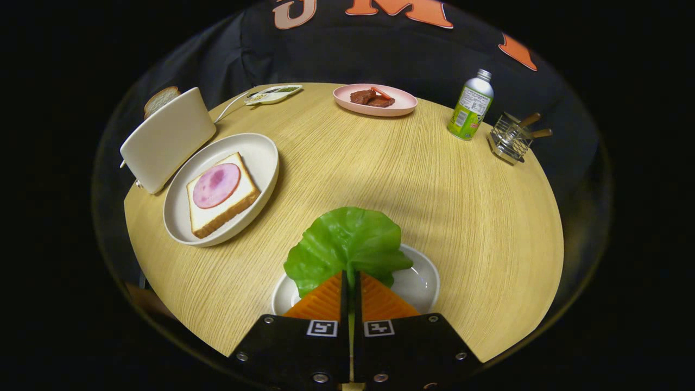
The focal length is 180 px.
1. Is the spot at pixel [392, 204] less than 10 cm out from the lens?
No.
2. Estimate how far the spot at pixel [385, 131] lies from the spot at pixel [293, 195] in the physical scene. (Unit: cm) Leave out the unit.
19.6
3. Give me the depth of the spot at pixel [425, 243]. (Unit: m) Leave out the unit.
0.173
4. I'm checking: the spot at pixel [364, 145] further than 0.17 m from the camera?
Yes.
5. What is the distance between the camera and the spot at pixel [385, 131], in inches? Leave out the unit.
11.0
